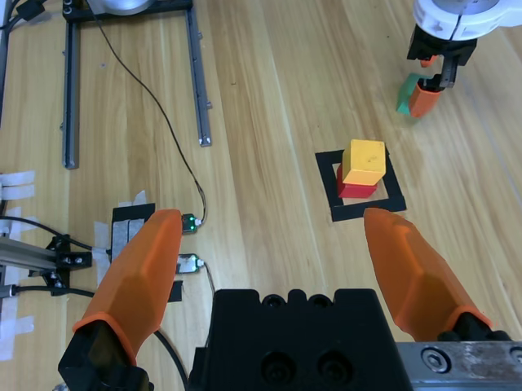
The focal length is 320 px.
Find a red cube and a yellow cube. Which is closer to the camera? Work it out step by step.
Red cube: pixel (347, 191), depth: about 40.8 cm
Yellow cube: pixel (364, 155), depth: about 36.3 cm
Depths: 36.3 < 40.8
Closer: yellow cube
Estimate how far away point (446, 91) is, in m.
0.484
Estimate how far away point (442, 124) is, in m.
0.466
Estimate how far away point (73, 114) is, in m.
0.456
